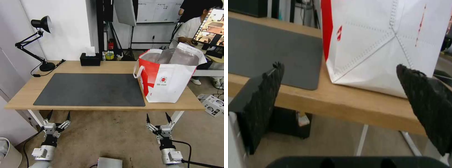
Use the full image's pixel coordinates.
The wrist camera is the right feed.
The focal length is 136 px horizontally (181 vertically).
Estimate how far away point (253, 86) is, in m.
0.089
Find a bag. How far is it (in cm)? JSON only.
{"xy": [384, 28], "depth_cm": 25.0}
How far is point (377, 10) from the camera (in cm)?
24.8
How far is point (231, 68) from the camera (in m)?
0.262
